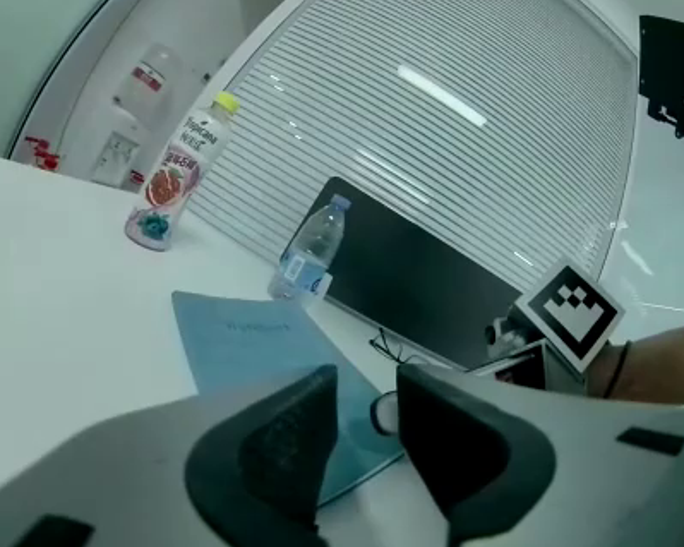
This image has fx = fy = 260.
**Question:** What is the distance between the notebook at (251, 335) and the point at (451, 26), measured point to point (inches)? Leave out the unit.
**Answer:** 37.9

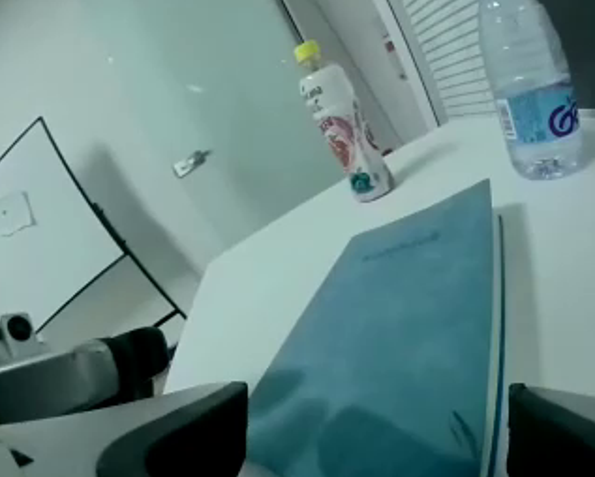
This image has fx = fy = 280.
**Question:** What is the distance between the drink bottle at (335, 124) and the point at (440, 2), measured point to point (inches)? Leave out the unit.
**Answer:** 15.2

